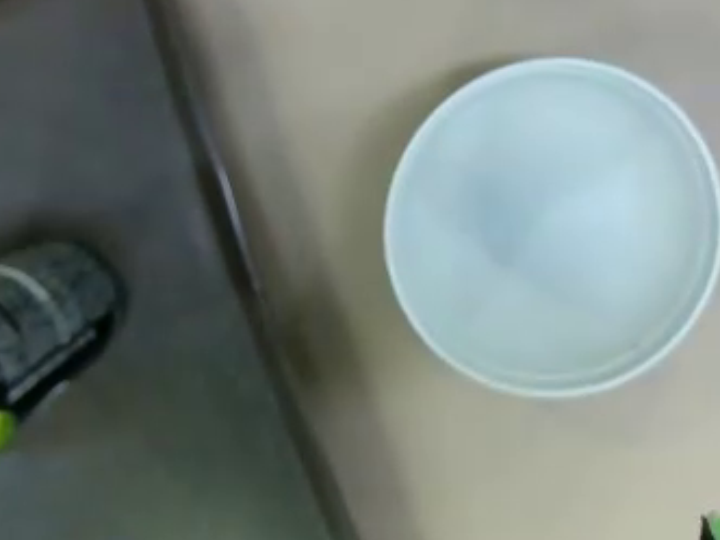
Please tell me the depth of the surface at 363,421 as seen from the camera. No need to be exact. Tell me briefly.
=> 31 centimeters, roughly.
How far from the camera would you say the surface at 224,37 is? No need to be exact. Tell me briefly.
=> Maybe 27 centimeters.
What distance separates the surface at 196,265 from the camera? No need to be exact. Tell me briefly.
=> Estimated at 29 centimeters.
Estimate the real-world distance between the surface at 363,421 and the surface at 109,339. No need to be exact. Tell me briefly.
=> Approximately 10 centimeters.
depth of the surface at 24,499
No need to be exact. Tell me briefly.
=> Somewhere near 32 centimeters.
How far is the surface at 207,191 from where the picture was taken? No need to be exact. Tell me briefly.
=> I'd estimate 28 centimeters.
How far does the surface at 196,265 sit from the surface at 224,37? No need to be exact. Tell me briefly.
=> Roughly 8 centimeters in a straight line.
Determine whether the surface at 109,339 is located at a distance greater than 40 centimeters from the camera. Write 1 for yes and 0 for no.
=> 0
